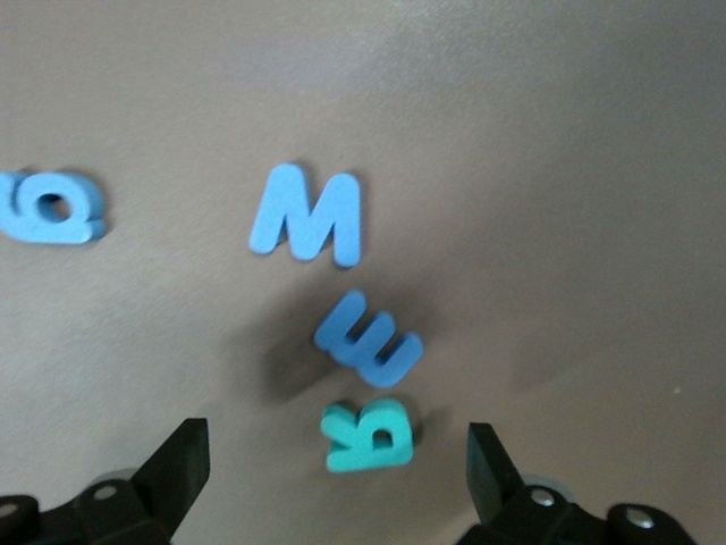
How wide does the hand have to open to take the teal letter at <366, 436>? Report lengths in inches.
1.2 inches
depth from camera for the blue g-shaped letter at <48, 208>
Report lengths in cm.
14.9 centimeters
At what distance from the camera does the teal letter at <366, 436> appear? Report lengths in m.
0.168 meters
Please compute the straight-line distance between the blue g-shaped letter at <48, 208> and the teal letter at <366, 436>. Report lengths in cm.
14.0 centimeters
